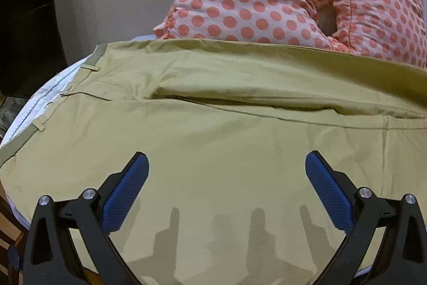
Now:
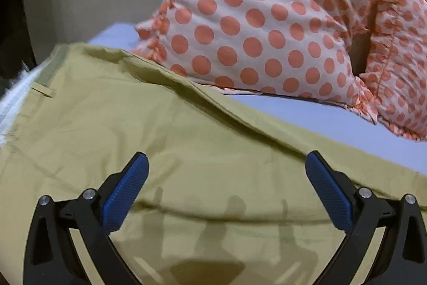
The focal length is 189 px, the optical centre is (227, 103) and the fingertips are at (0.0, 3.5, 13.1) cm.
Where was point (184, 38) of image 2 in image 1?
[186, 25]
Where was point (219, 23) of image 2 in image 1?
[205, 12]
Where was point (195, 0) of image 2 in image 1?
[188, 2]
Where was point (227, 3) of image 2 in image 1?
out of view
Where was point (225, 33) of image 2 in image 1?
[211, 17]
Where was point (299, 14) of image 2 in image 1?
out of view
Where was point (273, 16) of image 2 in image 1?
[239, 0]
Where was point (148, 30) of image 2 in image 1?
[162, 29]
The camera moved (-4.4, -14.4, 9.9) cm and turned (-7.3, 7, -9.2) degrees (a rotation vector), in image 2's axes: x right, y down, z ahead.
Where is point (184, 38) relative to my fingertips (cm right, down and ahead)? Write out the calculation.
In image 1: (186, 25)
Lens distortion: too large to triangulate
Estimated depth ≈ 25.4 cm
Right of the camera ≈ -6.1 cm
Down from the camera ≈ -9.2 cm
From the fingertips = (right, down, depth) - fingertips = (-6.1, -9.2, 25.4) - (0.0, 3.5, 13.1) = (-6.1, -12.7, 12.3) cm
Between the fingers? no
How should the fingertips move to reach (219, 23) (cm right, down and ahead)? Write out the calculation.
In image 1: (205, 12)
Lens distortion: too large to triangulate
Estimated depth ≈ 24.8 cm
Right of the camera ≈ -1.2 cm
Down from the camera ≈ -11.1 cm
From the fingertips = (right, down, depth) - fingertips = (-1.2, -11.1, 24.8) - (0.0, 3.5, 13.1) = (-1.2, -14.6, 11.7) cm
Between the fingers? no
